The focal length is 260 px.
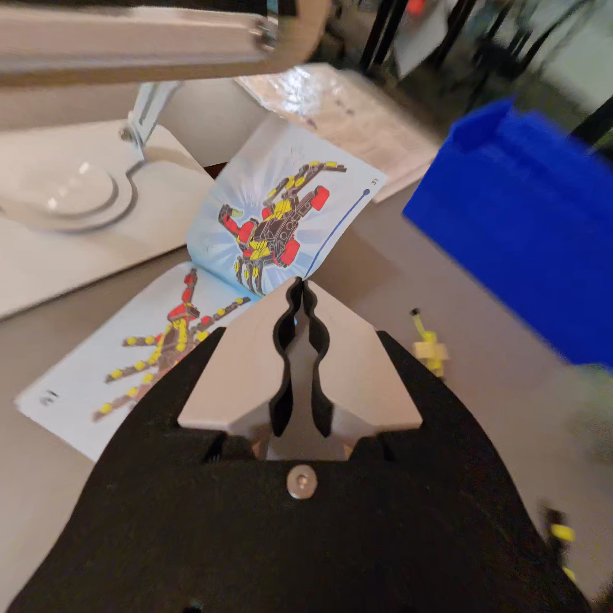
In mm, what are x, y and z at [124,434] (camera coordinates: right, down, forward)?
(-44, 31, 62)

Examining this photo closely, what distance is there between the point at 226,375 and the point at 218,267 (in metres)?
0.12

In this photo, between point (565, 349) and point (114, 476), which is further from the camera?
point (565, 349)

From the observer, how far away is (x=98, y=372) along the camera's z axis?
0.522ft

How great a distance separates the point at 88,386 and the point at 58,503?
0.06 metres

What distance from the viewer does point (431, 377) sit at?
0.08 m

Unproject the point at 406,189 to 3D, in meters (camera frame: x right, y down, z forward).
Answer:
(0.142, -0.166, 0.365)

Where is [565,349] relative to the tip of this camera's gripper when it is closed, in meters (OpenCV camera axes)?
(0.288, 0.062, 0.133)

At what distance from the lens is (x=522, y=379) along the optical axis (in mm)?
263

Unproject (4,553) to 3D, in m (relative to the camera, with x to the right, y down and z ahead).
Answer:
(-0.138, 0.113, 0.117)

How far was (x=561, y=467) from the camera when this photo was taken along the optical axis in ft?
0.75

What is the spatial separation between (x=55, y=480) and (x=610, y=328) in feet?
1.44

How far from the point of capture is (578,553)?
0.644 feet

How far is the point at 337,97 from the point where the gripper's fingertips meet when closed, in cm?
44.6

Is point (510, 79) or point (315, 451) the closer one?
point (315, 451)

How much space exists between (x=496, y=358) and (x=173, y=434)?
307 millimetres

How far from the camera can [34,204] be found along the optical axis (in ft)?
0.62

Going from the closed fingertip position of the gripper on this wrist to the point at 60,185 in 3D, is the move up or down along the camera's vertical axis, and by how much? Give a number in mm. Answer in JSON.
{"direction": "up", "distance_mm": 80}

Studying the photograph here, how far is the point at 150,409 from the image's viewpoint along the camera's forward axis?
6.7 cm

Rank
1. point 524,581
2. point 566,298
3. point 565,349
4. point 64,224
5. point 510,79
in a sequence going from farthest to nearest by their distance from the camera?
point 510,79, point 565,349, point 566,298, point 64,224, point 524,581

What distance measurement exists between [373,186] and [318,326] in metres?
0.09

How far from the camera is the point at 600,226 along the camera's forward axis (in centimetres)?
34.5

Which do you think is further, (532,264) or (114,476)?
(532,264)

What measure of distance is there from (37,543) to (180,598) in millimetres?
154

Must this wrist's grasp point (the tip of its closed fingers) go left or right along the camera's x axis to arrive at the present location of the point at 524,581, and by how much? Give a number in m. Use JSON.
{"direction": "right", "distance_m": 0.033}

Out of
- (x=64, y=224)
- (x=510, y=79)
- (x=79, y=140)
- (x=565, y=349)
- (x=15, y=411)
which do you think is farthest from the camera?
(x=510, y=79)

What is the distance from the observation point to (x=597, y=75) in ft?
12.57
